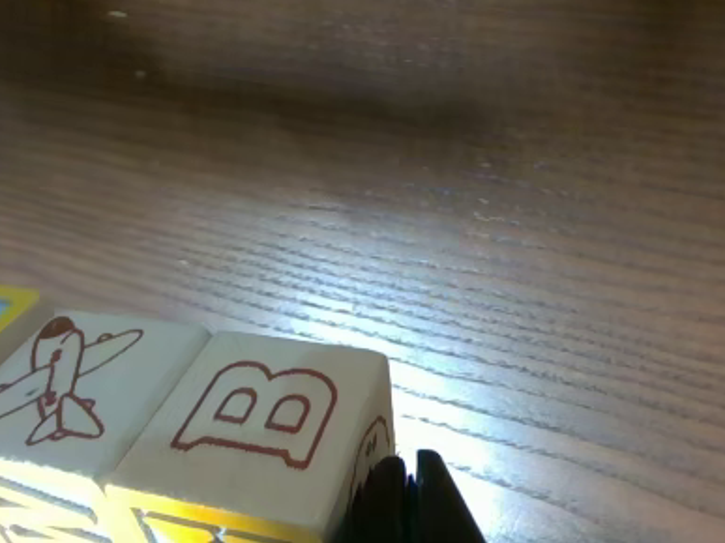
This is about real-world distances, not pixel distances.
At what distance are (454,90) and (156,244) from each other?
0.11 meters

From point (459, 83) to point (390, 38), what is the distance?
0.075ft

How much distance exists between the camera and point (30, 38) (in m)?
0.20

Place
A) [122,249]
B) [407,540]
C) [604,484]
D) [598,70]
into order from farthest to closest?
[122,249]
[604,484]
[598,70]
[407,540]

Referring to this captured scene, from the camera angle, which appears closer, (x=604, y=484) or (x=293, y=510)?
(x=293, y=510)

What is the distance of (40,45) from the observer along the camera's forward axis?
195 millimetres

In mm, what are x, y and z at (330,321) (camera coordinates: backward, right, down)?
(-189, -10, 15)

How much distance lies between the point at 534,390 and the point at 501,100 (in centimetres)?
8.4

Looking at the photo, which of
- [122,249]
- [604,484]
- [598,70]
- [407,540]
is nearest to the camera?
[407,540]

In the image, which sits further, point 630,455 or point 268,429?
point 630,455

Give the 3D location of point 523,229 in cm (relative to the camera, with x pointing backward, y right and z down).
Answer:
(-16.8, 4.5, -1.2)

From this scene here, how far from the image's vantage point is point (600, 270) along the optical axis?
0.17 metres

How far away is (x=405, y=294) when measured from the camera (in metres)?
0.18

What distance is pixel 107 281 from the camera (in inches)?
8.16

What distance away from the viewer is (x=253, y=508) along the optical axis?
3.00 inches

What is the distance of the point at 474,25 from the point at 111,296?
5.68 inches

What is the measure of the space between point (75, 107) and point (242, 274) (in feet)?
0.24

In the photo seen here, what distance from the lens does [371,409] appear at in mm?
89

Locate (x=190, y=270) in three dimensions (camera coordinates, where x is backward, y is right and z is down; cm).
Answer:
(-19.8, -5.5, 0.0)

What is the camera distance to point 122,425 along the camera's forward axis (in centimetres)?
8.7

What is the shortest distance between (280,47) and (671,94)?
0.11 meters

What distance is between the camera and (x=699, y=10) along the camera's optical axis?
0.15 m

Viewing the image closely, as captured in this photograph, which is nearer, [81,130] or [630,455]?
[630,455]
